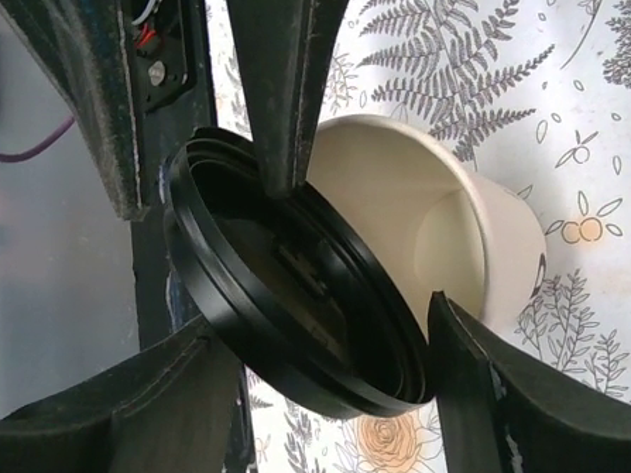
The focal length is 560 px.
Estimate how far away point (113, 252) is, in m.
0.494
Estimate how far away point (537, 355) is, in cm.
24.0
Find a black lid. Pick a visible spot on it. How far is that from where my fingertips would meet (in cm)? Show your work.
Where the fingertips would meet: pixel (335, 309), depth ~ 14.9 cm
Black lid: pixel (285, 281), depth ~ 14.7 cm
Forward = object depth - fingertip depth = 14.7 - 14.9 = -0.2 cm
Right of the fingertips ~ -1.3 cm
Down from the fingertips ~ -0.8 cm
Distance = sqrt(forward**2 + right**2 + down**2) = sqrt((-0.2)**2 + (-1.3)**2 + (-0.8)**2) = 1.5 cm
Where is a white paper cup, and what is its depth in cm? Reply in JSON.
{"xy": [445, 230], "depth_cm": 24.3}
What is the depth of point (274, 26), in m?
0.124
